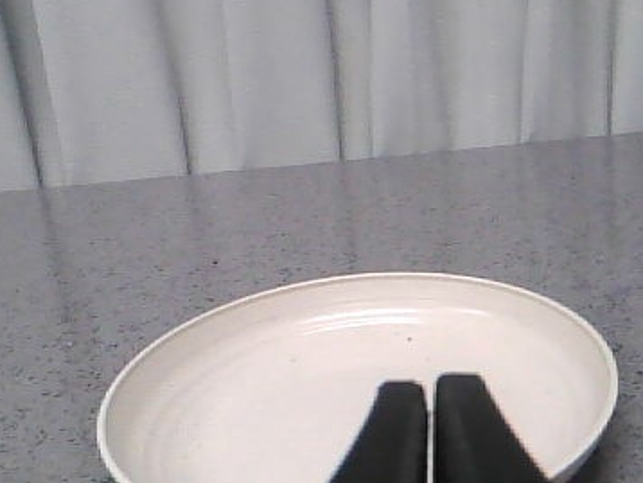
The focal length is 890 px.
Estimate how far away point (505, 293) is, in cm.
41.6
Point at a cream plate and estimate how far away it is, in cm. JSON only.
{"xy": [229, 422], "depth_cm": 35.8}
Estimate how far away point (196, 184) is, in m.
0.73
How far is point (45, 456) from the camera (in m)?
0.36
